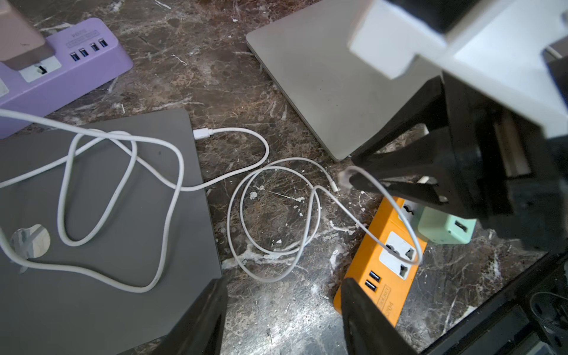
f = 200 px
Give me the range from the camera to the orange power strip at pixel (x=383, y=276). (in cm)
19.9
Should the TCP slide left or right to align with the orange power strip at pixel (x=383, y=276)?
right
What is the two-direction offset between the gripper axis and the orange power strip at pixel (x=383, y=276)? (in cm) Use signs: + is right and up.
10.3, -8.6
